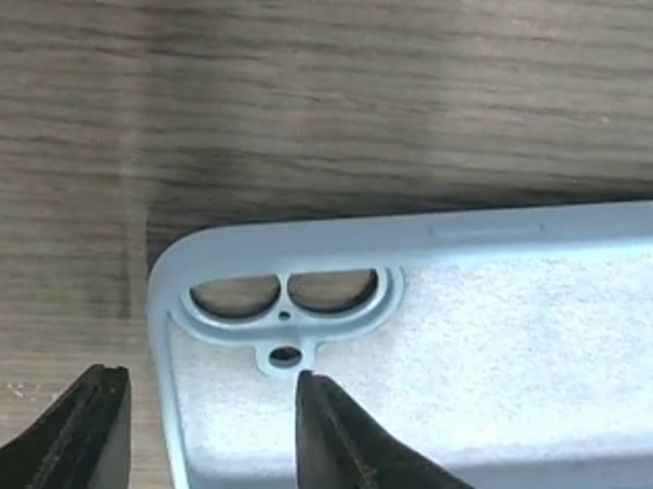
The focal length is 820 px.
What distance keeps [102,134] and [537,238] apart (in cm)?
7.2

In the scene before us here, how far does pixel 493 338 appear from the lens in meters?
0.162

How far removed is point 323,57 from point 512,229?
1.70 inches

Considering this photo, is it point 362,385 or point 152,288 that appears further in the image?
point 362,385

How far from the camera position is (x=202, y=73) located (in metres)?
0.122

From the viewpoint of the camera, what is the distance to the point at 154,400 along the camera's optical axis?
165mm

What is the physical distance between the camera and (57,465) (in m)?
0.094

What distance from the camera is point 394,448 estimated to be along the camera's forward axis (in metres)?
0.106

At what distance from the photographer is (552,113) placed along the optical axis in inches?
5.27

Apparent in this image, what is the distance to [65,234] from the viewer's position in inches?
5.37

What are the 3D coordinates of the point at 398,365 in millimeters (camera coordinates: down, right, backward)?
(24, 14, -164)

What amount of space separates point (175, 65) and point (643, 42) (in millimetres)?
69

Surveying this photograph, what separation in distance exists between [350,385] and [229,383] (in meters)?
0.025

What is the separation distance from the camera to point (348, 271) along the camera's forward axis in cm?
14.9

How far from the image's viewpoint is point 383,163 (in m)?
0.136

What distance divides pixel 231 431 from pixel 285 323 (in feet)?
0.109

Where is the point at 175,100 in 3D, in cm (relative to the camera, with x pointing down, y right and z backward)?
(-2.2, -2.3, -12.4)

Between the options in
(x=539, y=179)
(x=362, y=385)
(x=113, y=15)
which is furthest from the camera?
(x=362, y=385)

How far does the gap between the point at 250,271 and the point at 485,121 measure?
45 mm

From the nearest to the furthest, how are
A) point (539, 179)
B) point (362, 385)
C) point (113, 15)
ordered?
point (113, 15), point (539, 179), point (362, 385)

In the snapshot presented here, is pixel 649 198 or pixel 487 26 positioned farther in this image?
pixel 649 198

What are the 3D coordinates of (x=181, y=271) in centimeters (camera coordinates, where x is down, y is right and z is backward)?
(0.5, -2.5, -13.8)
